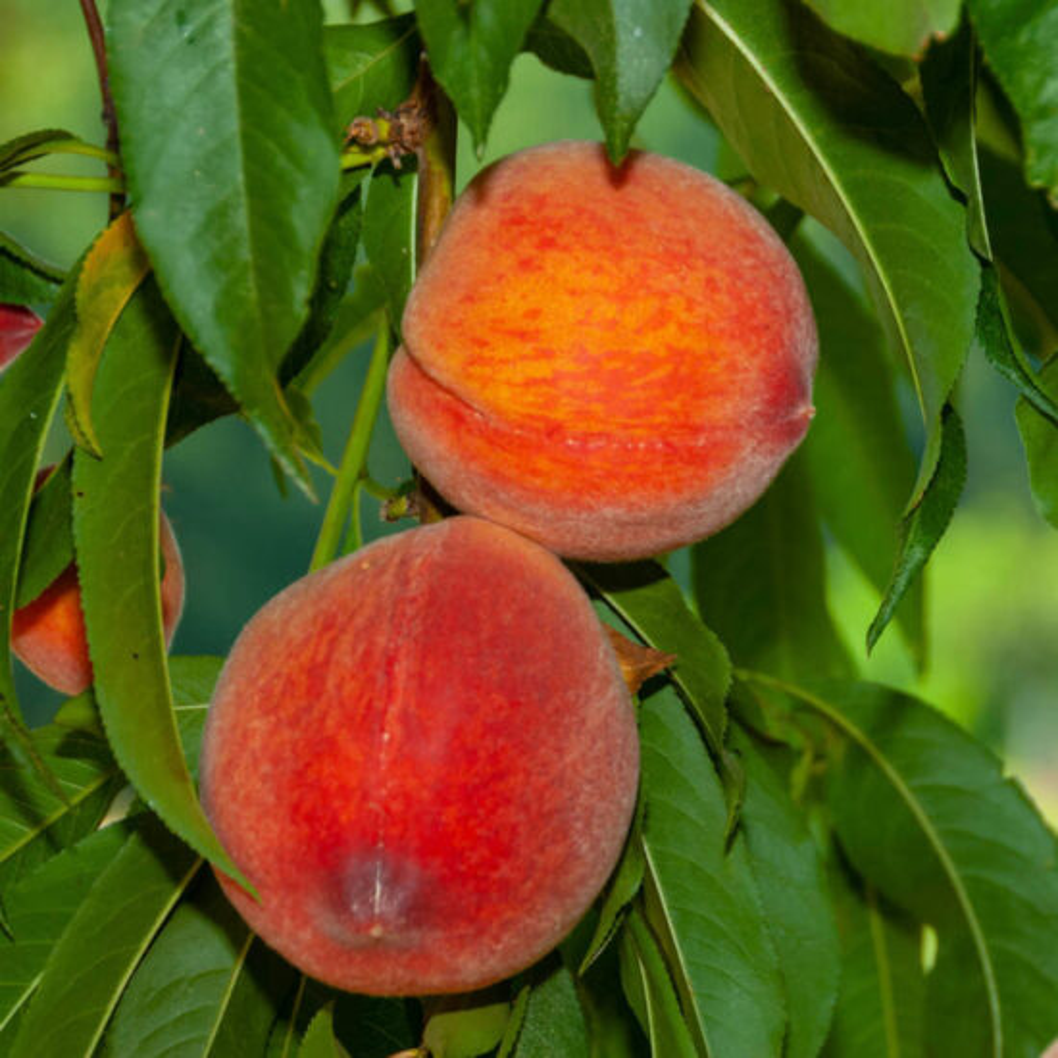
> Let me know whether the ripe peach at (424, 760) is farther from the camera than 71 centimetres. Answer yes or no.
no
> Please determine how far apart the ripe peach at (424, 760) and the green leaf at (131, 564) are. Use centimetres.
6.1
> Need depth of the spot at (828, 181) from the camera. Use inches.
16.6
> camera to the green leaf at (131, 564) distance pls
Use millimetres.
402
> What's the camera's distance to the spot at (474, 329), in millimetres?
408
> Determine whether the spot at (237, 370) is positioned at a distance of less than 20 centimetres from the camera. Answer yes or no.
no
